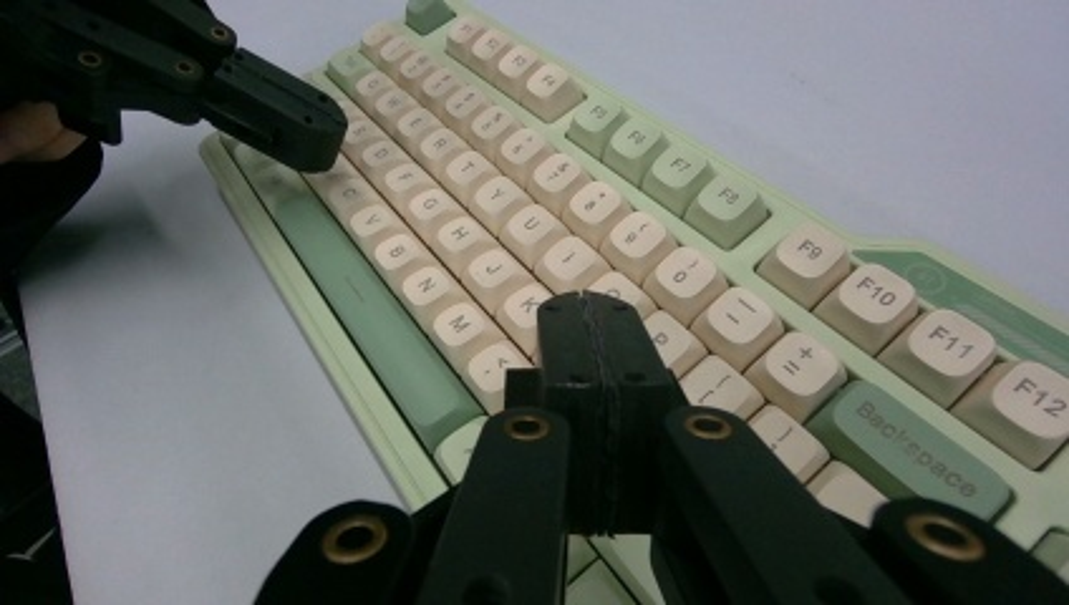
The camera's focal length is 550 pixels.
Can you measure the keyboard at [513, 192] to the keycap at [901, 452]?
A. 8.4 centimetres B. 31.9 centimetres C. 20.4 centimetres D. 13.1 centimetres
D. 13.1 centimetres
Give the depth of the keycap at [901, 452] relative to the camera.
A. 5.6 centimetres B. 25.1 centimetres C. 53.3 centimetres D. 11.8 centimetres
D. 11.8 centimetres
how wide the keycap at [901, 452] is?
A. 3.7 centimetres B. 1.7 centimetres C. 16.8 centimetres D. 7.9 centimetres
B. 1.7 centimetres
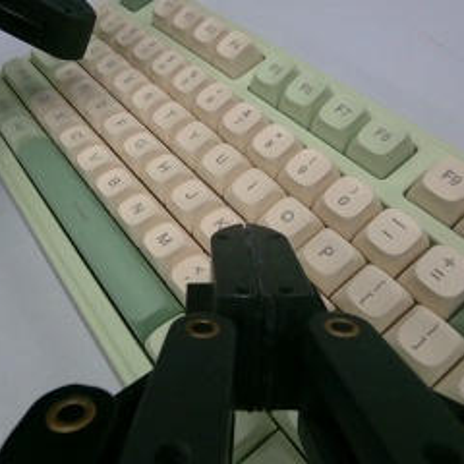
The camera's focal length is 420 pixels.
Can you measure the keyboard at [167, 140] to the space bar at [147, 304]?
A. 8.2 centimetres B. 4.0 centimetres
A. 8.2 centimetres
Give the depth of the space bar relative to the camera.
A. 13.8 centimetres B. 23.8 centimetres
A. 13.8 centimetres
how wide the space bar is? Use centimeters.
1.8 centimetres.
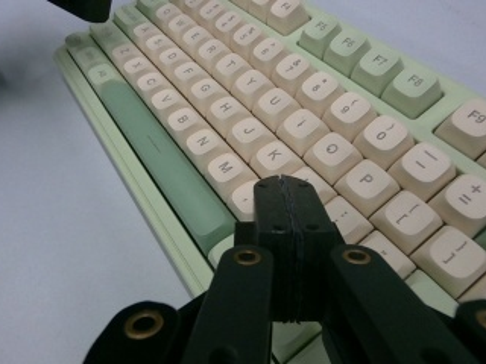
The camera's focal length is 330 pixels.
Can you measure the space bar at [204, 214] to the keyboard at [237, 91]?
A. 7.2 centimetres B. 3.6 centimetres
A. 7.2 centimetres
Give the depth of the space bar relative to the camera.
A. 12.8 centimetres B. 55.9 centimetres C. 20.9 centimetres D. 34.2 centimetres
A. 12.8 centimetres
